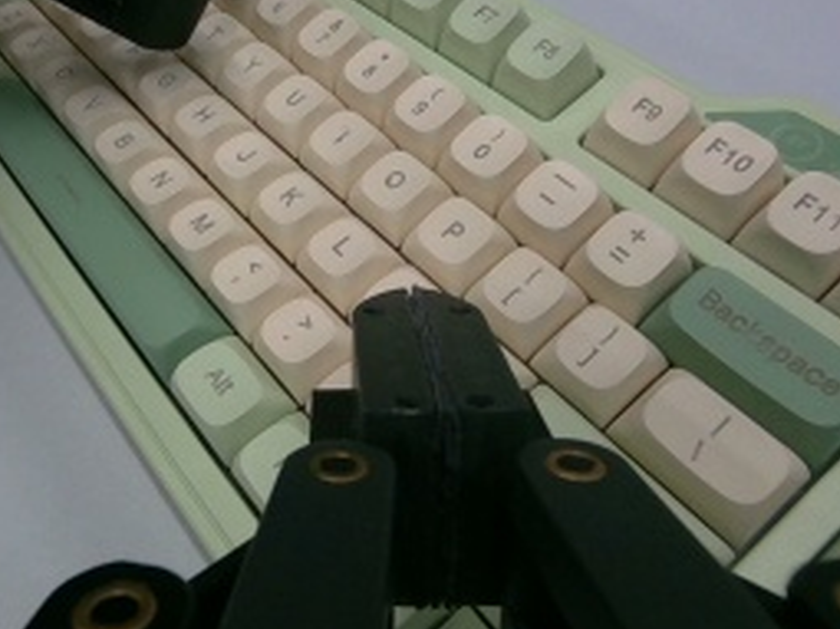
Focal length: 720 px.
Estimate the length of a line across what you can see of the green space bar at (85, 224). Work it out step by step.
True size ≈ 1.7 cm
Opposite edges: (62, 242), (119, 198)
Size in pixels = √((119 - 62)² + (242 - 198)²) = 72 px
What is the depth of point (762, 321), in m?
0.123
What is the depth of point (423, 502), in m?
0.077
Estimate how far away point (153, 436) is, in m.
0.145
